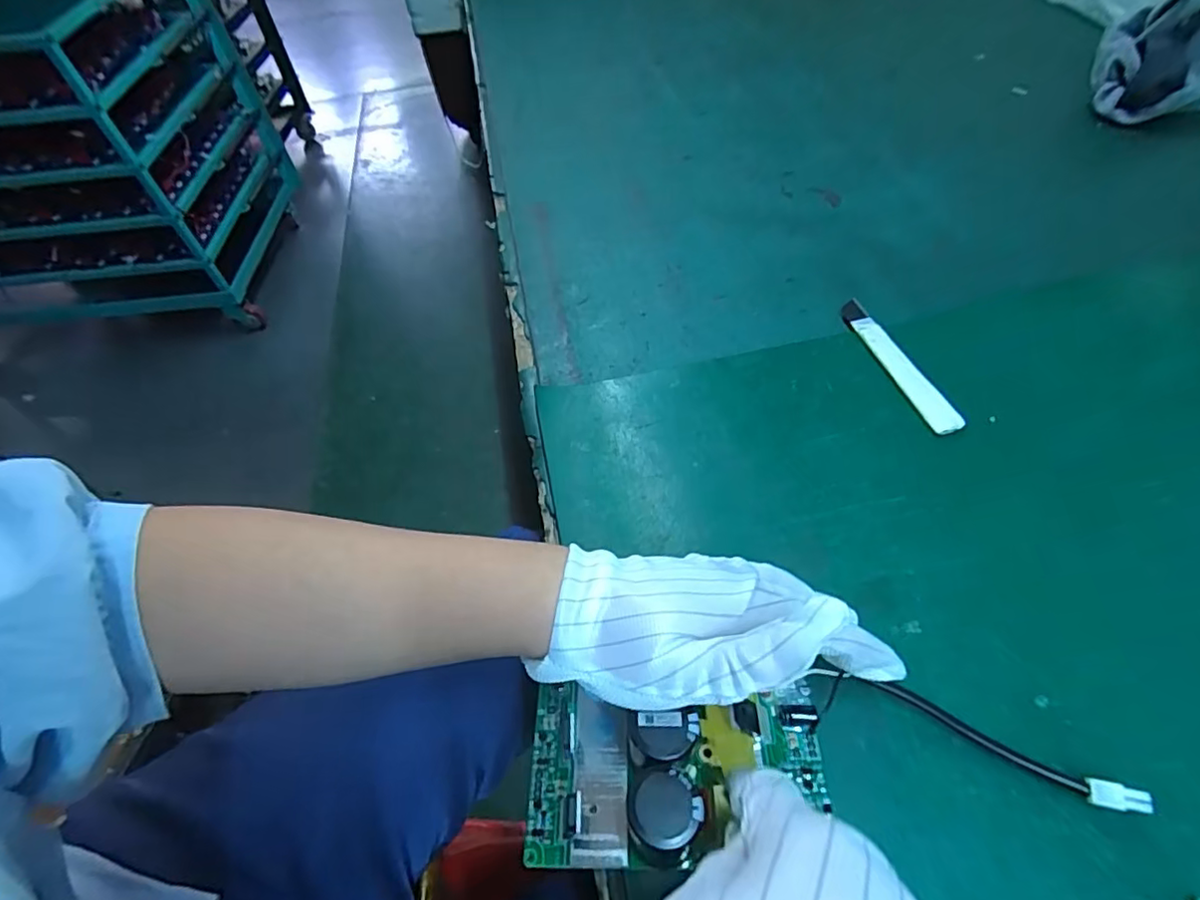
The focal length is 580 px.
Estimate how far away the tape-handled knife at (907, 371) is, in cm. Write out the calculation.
Edges: (844, 304), (956, 432)
Real size across the line of sight ≈ 12.8 cm
Size in the image = √((956 - 844)² + (432 - 304)²) = 170 px
Distance = focal length × real size / size in the image = 580 × 12.8 / 170 = 43.7 cm
